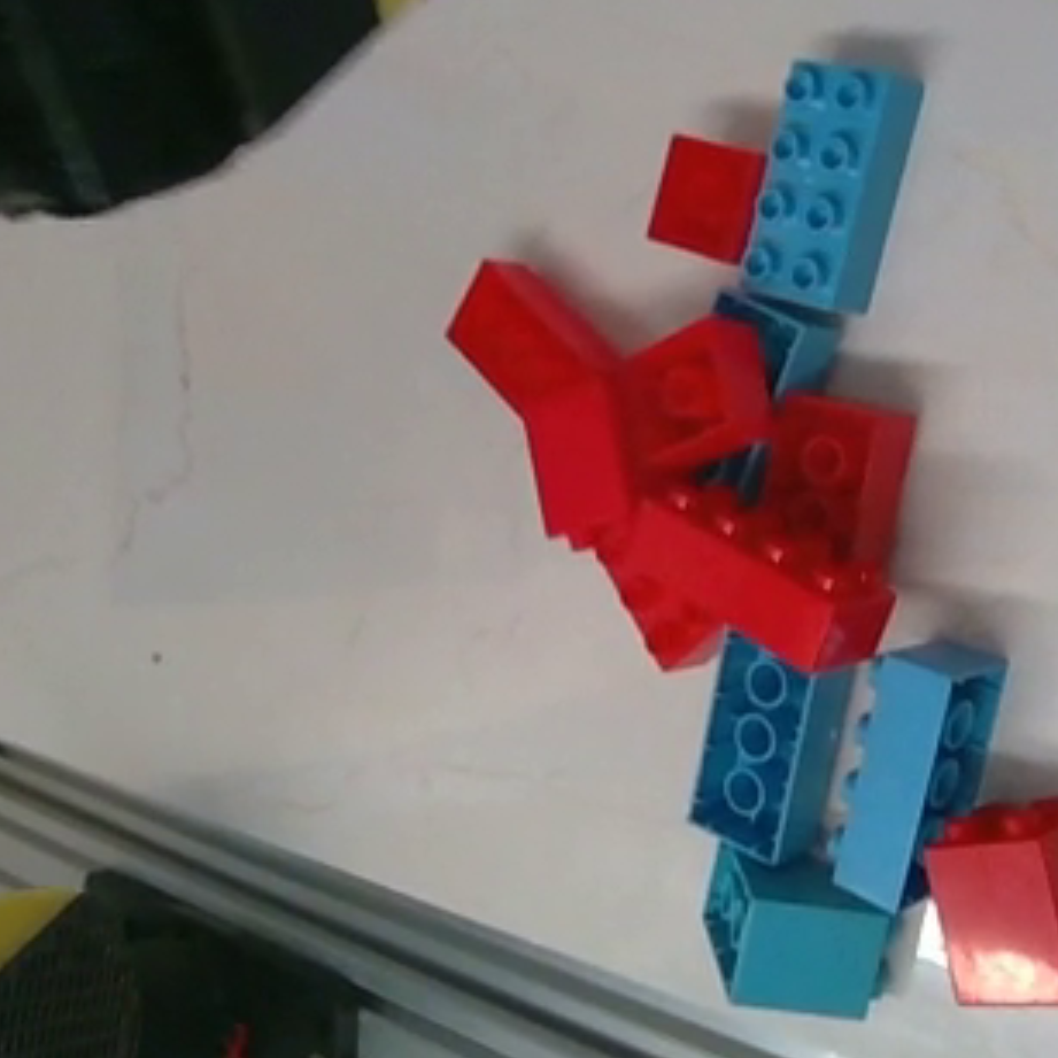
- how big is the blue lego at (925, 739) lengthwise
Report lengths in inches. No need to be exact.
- around 3 inches
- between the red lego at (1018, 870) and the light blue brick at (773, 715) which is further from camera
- That would be the light blue brick.
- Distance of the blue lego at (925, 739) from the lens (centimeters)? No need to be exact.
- 33 centimeters.
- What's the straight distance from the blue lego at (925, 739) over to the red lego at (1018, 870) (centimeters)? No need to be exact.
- Estimated: 4 centimeters.
